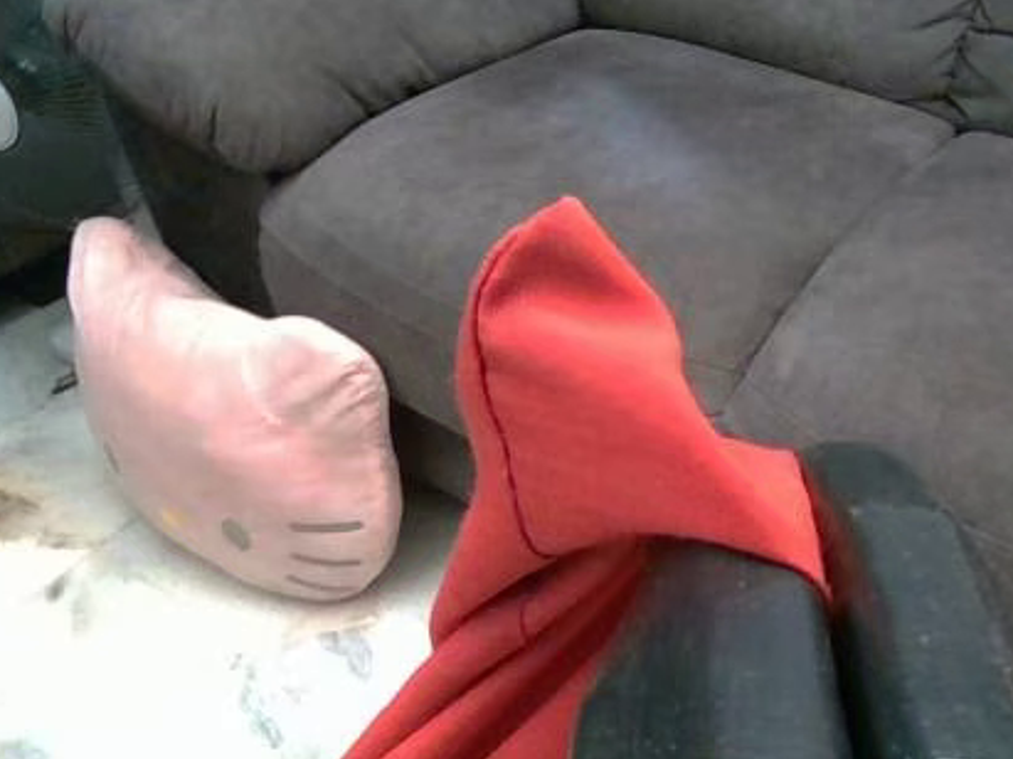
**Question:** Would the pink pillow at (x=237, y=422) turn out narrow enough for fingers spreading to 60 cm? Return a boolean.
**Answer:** true

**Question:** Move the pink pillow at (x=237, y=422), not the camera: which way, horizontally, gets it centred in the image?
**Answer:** right

